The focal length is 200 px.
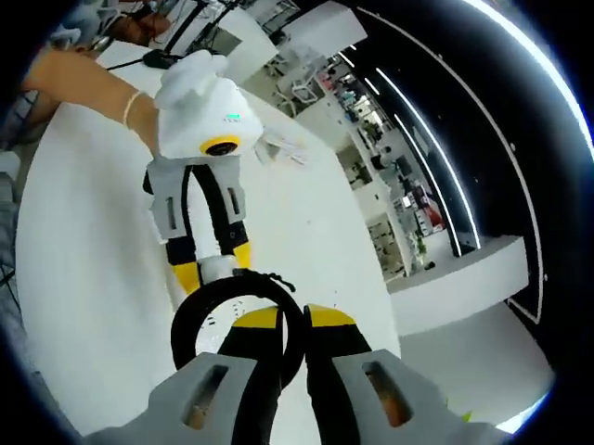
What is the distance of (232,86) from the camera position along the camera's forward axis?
0.11m

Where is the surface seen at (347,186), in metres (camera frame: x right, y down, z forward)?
(0.274, -0.188, 0.994)

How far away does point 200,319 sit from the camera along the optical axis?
0.323 feet

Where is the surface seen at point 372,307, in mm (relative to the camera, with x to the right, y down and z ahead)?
(302, 331, 676)

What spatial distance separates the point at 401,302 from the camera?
7.217ft

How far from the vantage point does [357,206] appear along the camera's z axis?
1.01m

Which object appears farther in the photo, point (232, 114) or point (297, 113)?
point (297, 113)

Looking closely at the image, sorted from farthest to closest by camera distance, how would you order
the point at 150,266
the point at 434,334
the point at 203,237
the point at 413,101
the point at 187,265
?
1. the point at 413,101
2. the point at 434,334
3. the point at 203,237
4. the point at 150,266
5. the point at 187,265

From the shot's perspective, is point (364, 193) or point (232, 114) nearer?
point (232, 114)

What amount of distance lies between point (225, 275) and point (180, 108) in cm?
13.3

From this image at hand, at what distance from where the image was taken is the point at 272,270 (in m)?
0.35

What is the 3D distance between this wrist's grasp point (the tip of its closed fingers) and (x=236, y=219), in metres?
0.10

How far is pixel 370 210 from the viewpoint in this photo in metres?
2.25

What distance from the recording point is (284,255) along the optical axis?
0.40m

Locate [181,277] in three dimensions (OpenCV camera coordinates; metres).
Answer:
(-0.093, 0.045, 0.137)

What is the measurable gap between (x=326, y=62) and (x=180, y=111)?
3982mm

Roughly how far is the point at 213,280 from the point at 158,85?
42.1 centimetres

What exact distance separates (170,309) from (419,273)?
3.15 m

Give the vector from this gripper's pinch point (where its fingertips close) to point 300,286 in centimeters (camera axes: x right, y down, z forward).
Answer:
(-0.1, 7.8, 26.6)

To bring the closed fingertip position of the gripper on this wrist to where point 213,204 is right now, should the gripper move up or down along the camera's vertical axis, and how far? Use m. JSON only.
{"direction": "up", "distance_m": 0.073}

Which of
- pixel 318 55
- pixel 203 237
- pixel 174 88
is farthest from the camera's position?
pixel 318 55

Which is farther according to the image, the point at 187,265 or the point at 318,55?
the point at 318,55

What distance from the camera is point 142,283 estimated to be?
0.557 ft

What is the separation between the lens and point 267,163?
1.570 feet

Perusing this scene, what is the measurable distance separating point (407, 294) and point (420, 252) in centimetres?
262.2

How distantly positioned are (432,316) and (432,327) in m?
0.17

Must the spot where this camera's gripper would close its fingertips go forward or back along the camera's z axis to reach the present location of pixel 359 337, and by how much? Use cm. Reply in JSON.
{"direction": "back", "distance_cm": 5.7}
